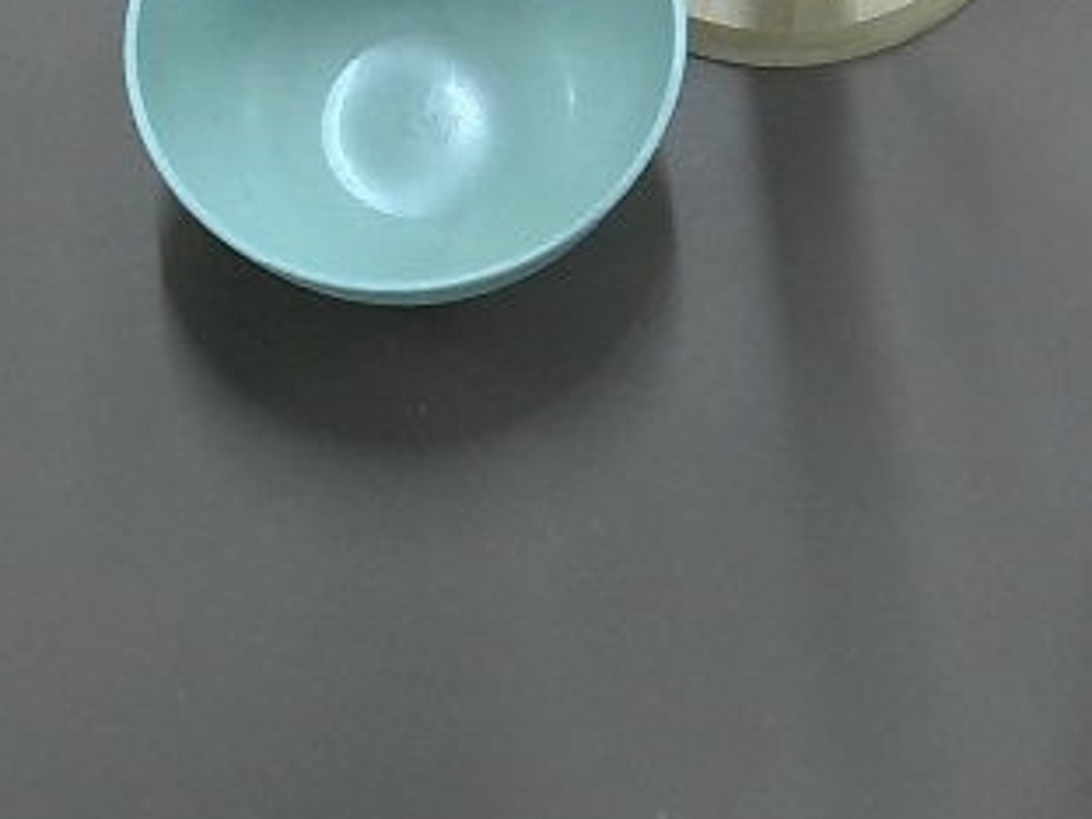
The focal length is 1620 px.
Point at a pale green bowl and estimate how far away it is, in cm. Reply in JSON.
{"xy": [407, 15], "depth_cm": 43.2}
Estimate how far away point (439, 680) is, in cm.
39.5
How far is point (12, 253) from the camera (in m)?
0.434
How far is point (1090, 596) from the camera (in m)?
0.392
